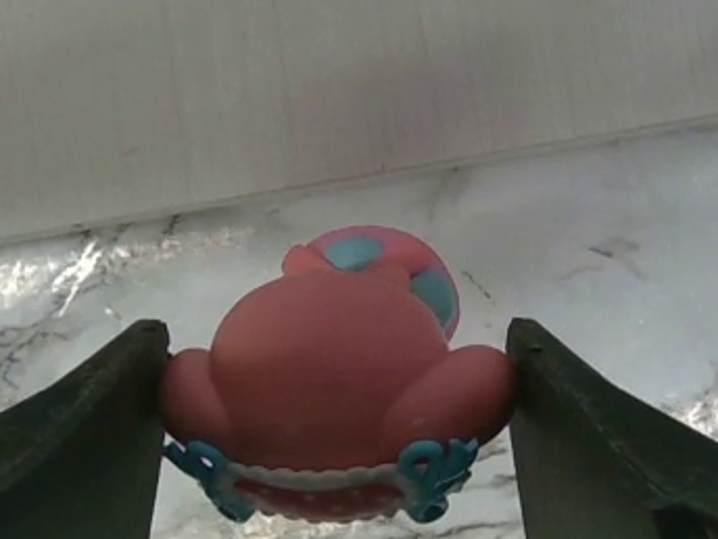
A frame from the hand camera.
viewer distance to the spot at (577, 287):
0.241m
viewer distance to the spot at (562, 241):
0.241m
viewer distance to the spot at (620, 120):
0.236m
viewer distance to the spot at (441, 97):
0.241m
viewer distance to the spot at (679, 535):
0.065m
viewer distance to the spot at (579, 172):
0.239m
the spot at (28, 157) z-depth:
0.258m
